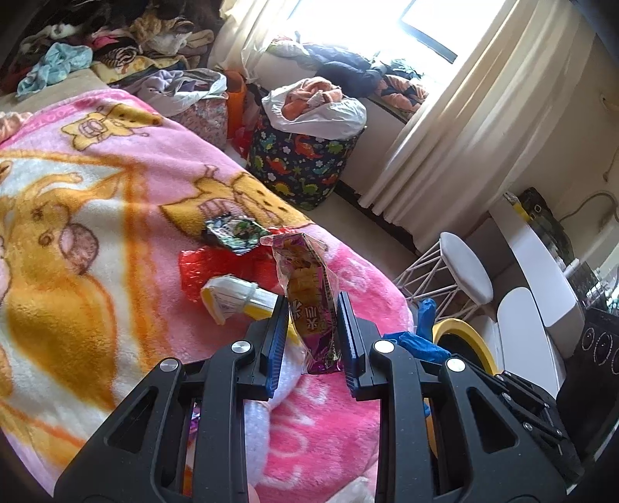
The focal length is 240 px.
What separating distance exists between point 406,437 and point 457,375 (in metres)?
0.031

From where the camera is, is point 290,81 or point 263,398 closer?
point 263,398

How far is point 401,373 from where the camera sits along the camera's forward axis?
6.4cm

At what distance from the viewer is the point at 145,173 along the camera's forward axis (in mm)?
264

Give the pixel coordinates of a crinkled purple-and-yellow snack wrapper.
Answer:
(309, 294)

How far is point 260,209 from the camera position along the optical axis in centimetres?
31.1

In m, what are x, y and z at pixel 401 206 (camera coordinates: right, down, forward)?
(0.535, -0.230, 1.297)

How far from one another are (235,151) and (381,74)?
101.8 centimetres

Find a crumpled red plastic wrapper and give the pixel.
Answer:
(197, 271)

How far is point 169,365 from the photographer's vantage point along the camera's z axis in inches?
2.51

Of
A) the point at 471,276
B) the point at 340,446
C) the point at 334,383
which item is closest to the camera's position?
the point at 340,446

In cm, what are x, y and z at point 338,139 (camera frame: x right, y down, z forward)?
(13.0, -47.6, 97.8)

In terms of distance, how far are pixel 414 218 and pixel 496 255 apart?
64.7cm

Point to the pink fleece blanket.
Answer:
(96,163)

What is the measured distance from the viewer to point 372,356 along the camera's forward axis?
76mm

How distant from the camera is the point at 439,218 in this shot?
1.248 metres

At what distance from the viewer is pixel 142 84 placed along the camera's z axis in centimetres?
77.0

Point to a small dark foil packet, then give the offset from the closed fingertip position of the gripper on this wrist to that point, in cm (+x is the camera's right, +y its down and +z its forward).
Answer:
(232, 232), offset (-8.0, -4.9, 10.8)

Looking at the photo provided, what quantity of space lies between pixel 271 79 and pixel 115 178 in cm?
148.2

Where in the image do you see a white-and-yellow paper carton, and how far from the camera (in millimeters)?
[232,298], 186 millimeters

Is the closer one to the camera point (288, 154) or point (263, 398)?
point (263, 398)

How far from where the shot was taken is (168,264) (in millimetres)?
208
